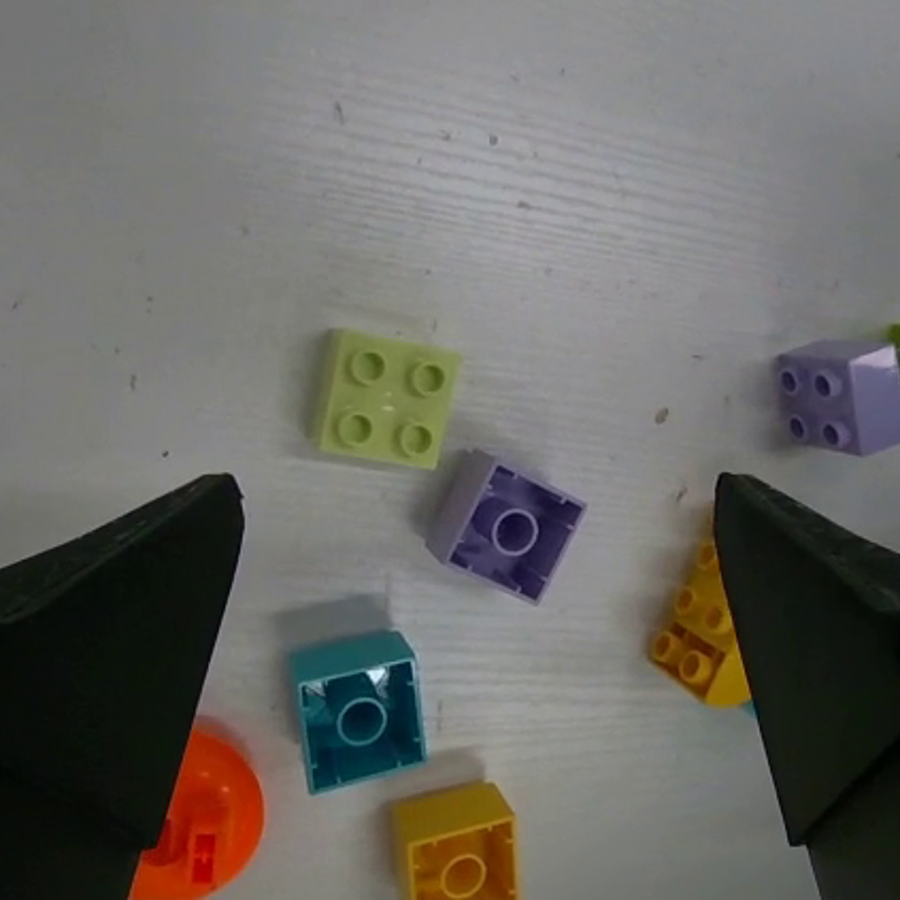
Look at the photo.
### Would you say the pale green brick at column 388, row 396 is narrower than 19 millimeters?
Options: No | Yes
No

### To get the teal brick at column 356, row 709 to the purple brick at column 505, row 526, which way does it have to go in the frame: down or up?
Options: up | down
up

### Taking the purple brick at column 505, row 526 as the fixed target, in which direction, right or left, must the teal brick at column 356, row 709 travel within the frame?
Options: right | left
right

